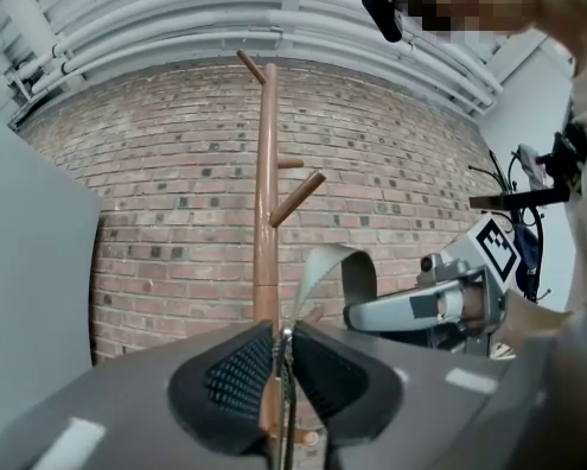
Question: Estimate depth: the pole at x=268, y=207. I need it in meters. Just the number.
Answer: 0.233

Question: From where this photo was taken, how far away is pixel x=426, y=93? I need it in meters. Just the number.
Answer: 1.081

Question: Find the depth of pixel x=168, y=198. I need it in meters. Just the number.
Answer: 0.540

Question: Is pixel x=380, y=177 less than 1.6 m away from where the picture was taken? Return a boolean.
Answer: True

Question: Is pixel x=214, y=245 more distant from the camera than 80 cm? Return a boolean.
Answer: False

